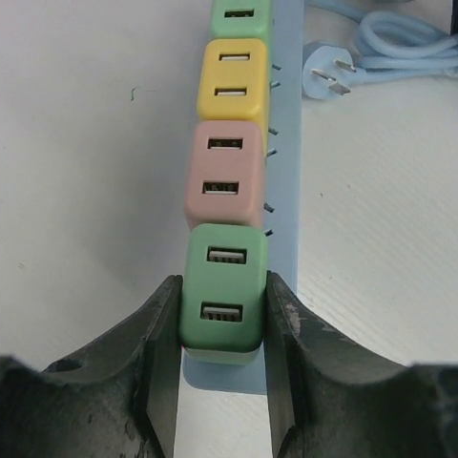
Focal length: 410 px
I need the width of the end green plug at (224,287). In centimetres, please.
about 2.4 centimetres

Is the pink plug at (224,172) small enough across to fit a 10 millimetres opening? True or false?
false

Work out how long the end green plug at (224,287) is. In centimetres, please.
about 3.9 centimetres

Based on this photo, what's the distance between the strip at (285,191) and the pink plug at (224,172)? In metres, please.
about 0.047 metres

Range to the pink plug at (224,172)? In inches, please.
about 5.3 inches

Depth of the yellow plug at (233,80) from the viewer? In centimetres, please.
about 14.9 centimetres

